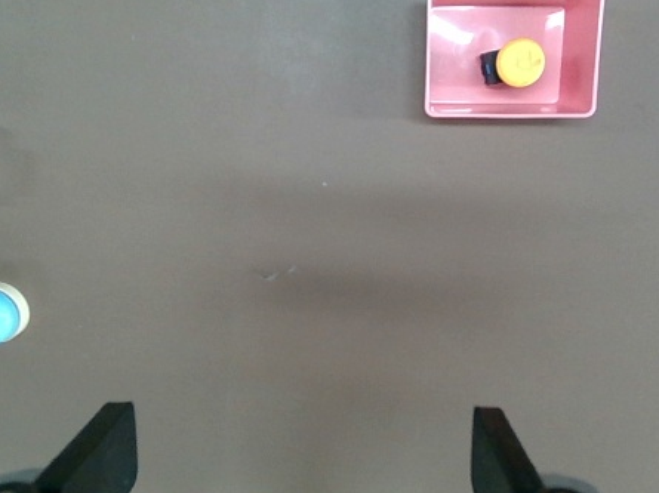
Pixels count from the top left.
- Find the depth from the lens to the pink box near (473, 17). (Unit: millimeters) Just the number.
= 537
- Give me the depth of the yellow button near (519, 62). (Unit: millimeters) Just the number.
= 460
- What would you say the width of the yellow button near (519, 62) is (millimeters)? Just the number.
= 39
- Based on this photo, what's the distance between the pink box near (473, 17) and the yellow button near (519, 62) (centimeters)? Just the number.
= 10.1
